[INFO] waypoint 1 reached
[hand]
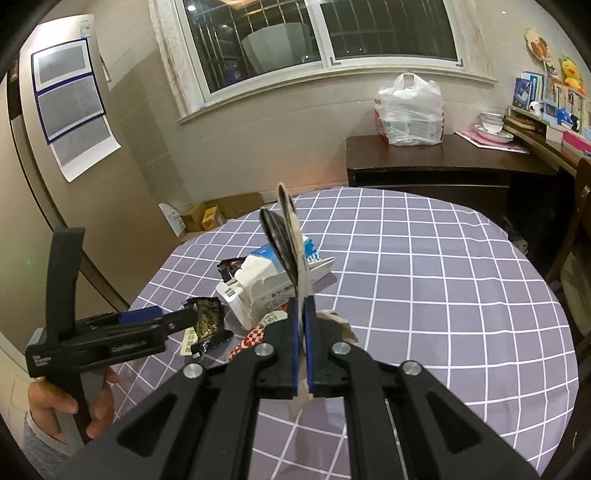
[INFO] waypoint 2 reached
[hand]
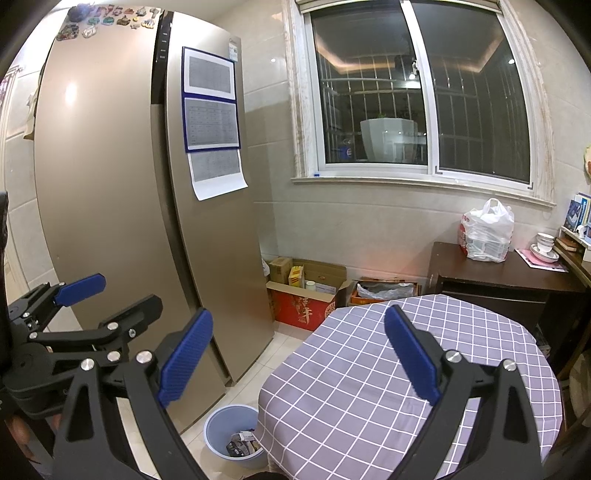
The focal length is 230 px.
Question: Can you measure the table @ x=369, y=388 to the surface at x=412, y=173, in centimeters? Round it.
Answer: 113

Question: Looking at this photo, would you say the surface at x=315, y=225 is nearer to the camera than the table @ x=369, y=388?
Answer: No

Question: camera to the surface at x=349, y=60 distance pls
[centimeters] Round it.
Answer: 102

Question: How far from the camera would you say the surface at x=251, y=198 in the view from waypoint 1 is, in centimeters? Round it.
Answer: 122

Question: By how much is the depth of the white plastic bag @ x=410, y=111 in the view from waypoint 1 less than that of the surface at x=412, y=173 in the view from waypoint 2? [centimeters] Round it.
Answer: 48

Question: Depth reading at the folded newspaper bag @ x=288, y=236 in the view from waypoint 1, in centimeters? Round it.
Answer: 12

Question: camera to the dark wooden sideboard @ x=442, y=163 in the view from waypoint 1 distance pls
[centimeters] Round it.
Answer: 54

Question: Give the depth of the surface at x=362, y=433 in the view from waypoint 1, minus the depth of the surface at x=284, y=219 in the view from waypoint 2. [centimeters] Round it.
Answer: -143

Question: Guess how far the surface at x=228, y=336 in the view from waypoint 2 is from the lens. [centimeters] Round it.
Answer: 97

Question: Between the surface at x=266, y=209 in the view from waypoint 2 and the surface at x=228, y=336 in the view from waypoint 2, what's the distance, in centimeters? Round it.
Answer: 87

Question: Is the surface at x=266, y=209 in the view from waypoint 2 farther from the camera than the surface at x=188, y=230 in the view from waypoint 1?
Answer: Yes

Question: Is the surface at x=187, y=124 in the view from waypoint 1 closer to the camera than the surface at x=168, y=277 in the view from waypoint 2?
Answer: No

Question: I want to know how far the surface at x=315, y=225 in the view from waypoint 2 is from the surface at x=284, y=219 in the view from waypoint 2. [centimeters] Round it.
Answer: 22

